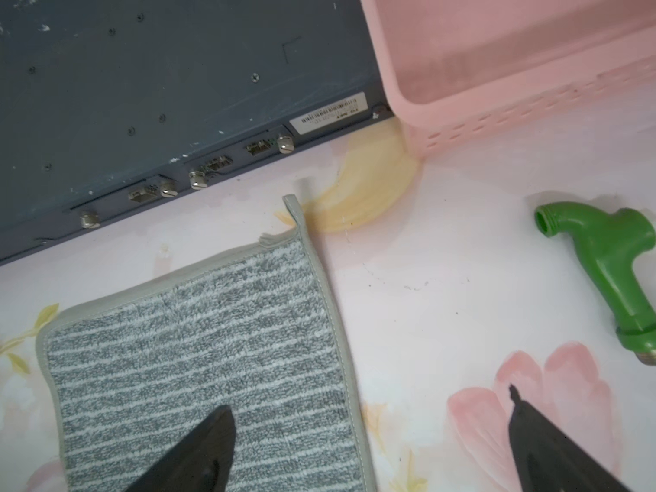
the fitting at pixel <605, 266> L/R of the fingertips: Right.
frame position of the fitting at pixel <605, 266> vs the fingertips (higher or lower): Higher.
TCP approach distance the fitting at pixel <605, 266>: 93 millimeters.
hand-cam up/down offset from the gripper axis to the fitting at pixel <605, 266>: 5 millimeters up.
